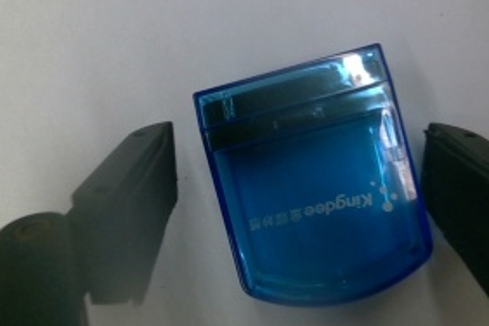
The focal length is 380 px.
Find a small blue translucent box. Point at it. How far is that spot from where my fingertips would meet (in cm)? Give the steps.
Where the fingertips would meet: pixel (294, 144), depth ≈ 11.2 cm
Small blue translucent box: pixel (302, 127), depth ≈ 9.4 cm
Ahead = object depth - fingertip depth = 9.4 - 11.2 = -1.8 cm
Right of the fingertips ≈ 0.1 cm
Down from the fingertips ≈ -0.5 cm
Distance = sqrt(ahead^2 + right^2 + down^2) = sqrt((-1.8)^2 + 0.1^2 + (-0.5)^2) = 1.9 cm
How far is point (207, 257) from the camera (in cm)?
11.3
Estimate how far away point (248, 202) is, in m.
0.094
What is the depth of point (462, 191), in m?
0.076
